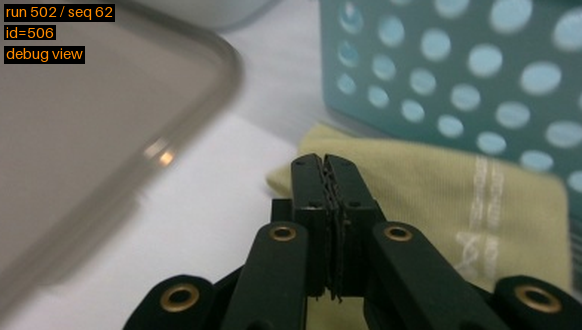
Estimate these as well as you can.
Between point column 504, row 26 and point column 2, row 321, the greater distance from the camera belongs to point column 2, row 321.
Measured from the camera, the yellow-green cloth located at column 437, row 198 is 9.1 cm away.
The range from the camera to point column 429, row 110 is 12.0 cm.
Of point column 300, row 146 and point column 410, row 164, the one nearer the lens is point column 410, row 164.
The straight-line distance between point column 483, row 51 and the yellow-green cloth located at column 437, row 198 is 4.5 cm.
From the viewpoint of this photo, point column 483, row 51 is 9.2 cm away.
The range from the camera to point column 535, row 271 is 8.6 cm.
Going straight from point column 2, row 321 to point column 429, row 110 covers 16.8 cm.
